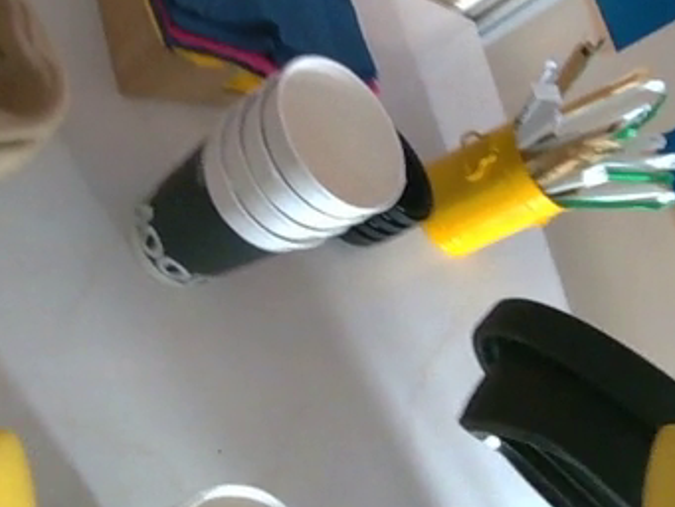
Question: Which is closer to where the photo was taken from, the point at 149,189 or the point at 420,373?
Answer: point at 149,189

Question: Distance between the point at 163,32 and the point at 183,300 please
Report lengths in cm.
Answer: 16.4

Question: how far the point at 420,373 from the point at 149,189
Report lengths in cm.
Answer: 26.3

Question: dist the point at 644,218 to the point at 171,420? Report lengths in cm.
Answer: 59.4

Question: What's the depth to the point at 183,300? Report lengths in cm.
Answer: 48.6

Question: How much farther away does the point at 644,218 sit than the point at 483,212? Report lengths in cm.
Answer: 18.2

Question: Tell me the distance between the camera and the point at 163,32. Report lengths in cm.
Answer: 45.7

